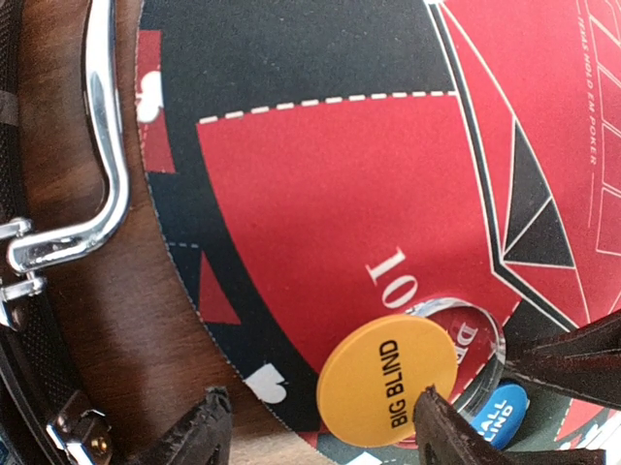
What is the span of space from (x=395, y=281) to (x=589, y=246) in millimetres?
121

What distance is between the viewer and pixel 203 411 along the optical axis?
0.077 meters

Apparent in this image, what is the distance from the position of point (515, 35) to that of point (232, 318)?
0.532 feet

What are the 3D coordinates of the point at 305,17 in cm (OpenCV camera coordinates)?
(-0.5, -7.2, 8.7)

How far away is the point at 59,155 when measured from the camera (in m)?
0.077

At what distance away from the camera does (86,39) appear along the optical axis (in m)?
0.066

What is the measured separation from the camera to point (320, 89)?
0.092 meters

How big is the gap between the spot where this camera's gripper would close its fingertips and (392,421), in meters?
0.024

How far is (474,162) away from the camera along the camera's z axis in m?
0.108

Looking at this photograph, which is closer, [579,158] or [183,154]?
[183,154]

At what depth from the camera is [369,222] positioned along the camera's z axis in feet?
0.329

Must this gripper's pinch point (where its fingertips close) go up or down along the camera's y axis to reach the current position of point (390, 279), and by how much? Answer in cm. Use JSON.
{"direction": "up", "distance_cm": 4.0}

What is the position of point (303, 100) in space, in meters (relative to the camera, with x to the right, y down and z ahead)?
(-0.005, -0.043, 0.091)

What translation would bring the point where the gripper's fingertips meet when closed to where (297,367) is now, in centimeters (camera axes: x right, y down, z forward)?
(-0.8, -1.2, 0.7)

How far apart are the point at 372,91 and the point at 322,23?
2.8 centimetres

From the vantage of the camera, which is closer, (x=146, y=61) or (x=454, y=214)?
(x=146, y=61)

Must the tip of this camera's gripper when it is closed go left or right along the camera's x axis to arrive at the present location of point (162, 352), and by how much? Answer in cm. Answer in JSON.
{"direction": "left", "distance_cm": 5.1}

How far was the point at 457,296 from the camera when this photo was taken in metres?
0.112

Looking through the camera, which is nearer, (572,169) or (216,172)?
(216,172)

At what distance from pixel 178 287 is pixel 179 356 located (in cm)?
2.3

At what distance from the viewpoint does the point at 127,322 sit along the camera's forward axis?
0.088m

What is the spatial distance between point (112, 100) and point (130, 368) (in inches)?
3.28

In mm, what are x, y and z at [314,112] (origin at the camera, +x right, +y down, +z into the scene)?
(-2, -39, 92)

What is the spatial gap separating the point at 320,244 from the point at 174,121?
57 mm

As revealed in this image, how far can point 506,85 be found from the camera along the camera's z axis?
0.108 meters
